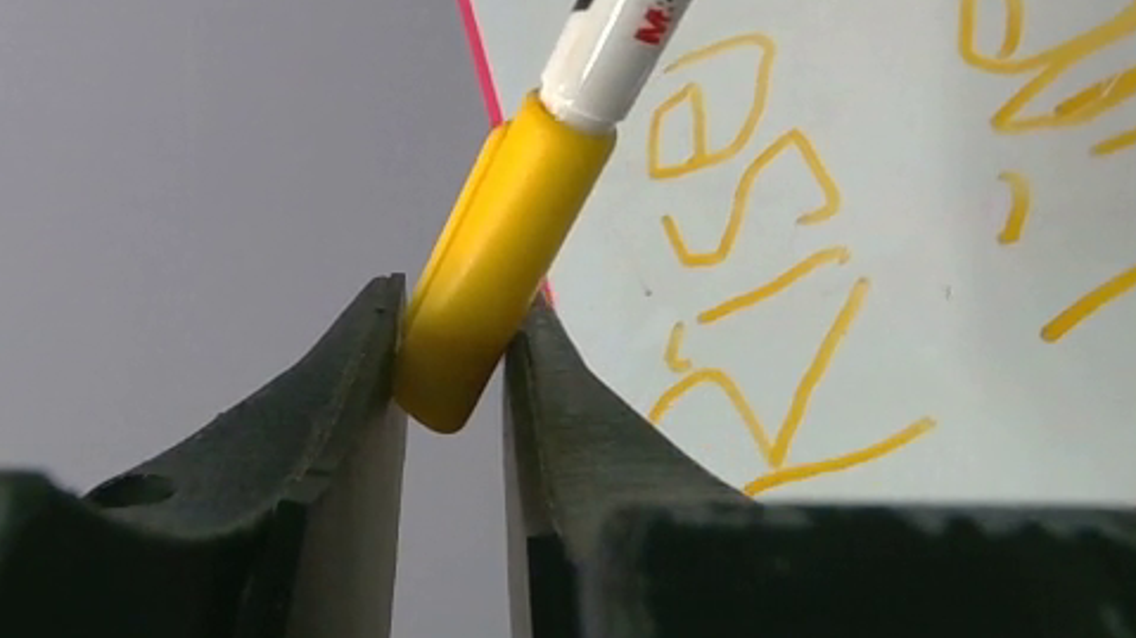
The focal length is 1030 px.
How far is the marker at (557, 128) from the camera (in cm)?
10.3
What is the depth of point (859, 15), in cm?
30.8
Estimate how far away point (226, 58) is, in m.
0.664
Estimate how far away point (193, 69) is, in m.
0.657
